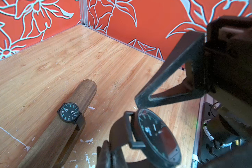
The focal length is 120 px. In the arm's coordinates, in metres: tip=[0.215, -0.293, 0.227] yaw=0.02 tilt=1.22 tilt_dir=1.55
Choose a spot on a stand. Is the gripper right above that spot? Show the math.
Stand: pixel (58, 135)
Where the gripper would land: (110, 145)
Offset right in the image ≈ -0.084 m
Offset up in the image ≈ 0.051 m
Image right, in the arm's axes = (cos(yaw), sin(yaw)) = (cos(0.02), sin(0.02)) = (1.000, 0.020)
Image up, in the arm's axes = (-sin(yaw), cos(yaw)) = (-0.020, 1.000)
Move = offset right × image right + offset up × image up = -0.084 × (1.000, 0.020) + 0.051 × (-0.020, 1.000) = (-0.085, 0.049) m
Target = tip + move = (0.215, -0.293) + (-0.085, 0.049) = (0.130, -0.244) m
Length of the move = √((-0.085)² + 0.049²) = 0.098 m
Lined up (within 0.02 m)? 0.098 ≥ 0.02, so no
